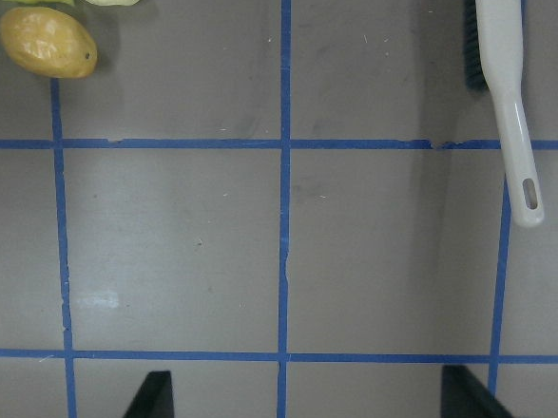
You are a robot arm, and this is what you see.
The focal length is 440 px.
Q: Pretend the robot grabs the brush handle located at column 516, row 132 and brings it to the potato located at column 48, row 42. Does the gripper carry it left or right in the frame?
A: left
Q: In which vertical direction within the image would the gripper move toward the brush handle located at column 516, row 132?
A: up
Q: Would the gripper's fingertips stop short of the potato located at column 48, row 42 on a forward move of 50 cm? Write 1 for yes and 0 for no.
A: 0
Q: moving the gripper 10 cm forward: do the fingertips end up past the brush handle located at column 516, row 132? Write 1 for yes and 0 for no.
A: 0
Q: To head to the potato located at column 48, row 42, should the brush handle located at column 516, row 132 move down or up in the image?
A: up
